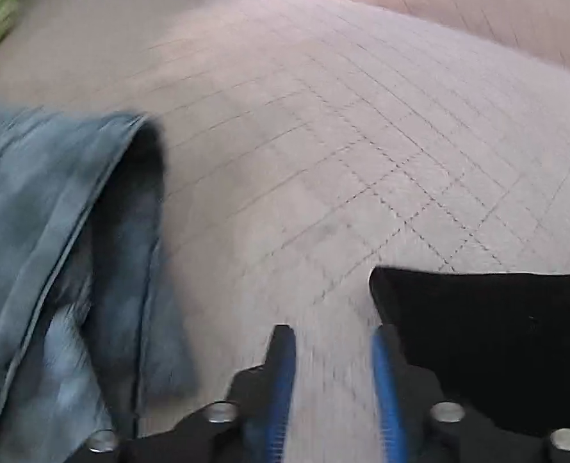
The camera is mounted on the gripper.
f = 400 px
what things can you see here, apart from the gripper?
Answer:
blue denim item, black cloth, pale quilted surface
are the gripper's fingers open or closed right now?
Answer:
they're open, with a gap between them.
What distance is there between point (94, 367) and the point at pixel (517, 341)?
Answer:
approx. 205 mm
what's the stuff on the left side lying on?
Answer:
it's lying on a pale, pinkish quilted surface.
Is point (94, 367) out past 200 mm from the camera?
Answer:
no
distance from camera to the quilted pink mattress at pixel (401, 137)?
Answer:
approx. 290 mm
Find the distance between point (471, 123) and the quilted pink mattress at pixel (401, 137).
Answer:
approx. 85 mm
